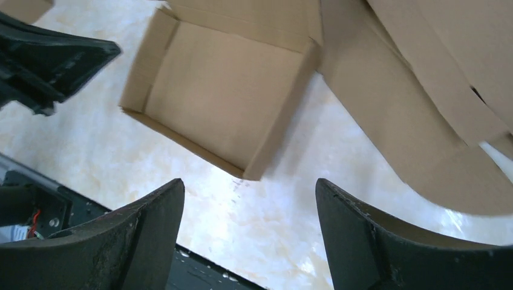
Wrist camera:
Tell me: left or right, which way does the cardboard strip at pixel x=478, y=126 have to move in this photo to be in line with the gripper?
1) right 2) left
2)
Is it more than 8.5 cm in a straight line from the gripper's fingertips to the plain brown cardboard box at pixel x=424, y=119?
1) Yes 2) No
1)
